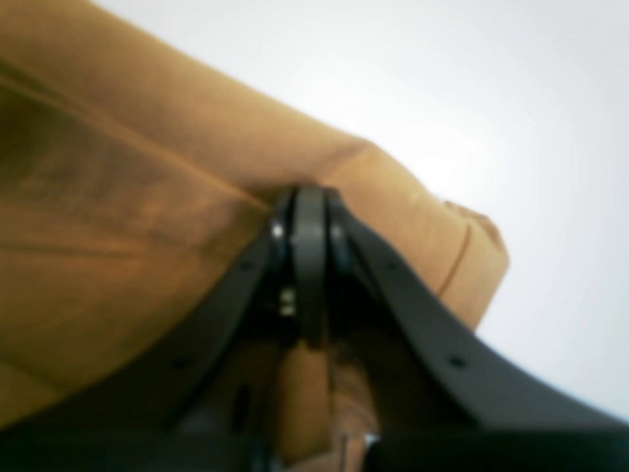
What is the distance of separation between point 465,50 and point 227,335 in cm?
14.7

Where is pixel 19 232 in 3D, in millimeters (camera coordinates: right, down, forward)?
(-85, -1, 103)

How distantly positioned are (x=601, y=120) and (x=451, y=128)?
9.3 centimetres

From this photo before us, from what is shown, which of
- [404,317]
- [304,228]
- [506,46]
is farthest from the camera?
[506,46]

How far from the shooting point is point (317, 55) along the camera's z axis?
0.124 metres

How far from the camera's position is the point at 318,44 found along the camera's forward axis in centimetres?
12.4

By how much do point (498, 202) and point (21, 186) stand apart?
174 millimetres

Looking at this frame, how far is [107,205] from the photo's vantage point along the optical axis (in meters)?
0.108

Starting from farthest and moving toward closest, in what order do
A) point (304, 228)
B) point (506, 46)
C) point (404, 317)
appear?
1. point (506, 46)
2. point (304, 228)
3. point (404, 317)

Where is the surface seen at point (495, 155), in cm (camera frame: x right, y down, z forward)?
(7.9, -3.5, 15.6)

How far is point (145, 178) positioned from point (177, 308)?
4.2 cm

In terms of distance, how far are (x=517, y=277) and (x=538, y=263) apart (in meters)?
0.014

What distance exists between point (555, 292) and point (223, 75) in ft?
0.589

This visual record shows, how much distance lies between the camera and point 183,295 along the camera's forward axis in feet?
0.378

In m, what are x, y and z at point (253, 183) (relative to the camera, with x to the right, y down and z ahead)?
(-0.020, -0.018, 0.120)

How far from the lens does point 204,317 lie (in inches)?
2.69

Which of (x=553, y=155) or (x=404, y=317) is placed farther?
(x=553, y=155)

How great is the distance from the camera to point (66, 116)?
101mm

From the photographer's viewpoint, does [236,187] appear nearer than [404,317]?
No

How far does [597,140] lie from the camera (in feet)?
0.582

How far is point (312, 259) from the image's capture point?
0.093m

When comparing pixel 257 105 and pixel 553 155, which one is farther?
pixel 553 155

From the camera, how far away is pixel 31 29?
98 mm
